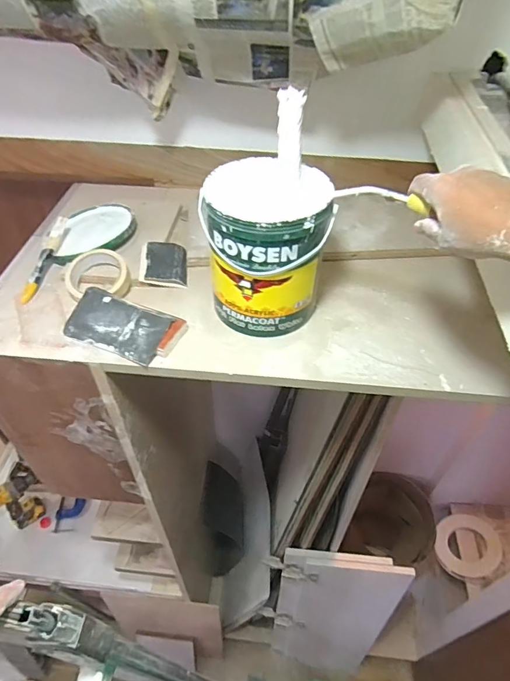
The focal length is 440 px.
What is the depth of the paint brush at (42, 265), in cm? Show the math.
Edges: (65, 217), (21, 304)
Physical size parallel to the image plane ≈ 16.9 cm
Size in the image = √((65 − 21)² + (304 − 217)²) = 97 px
Depth = focal length × physical size / size in the image = 440 × 16.9 / 97 = 76.7 cm
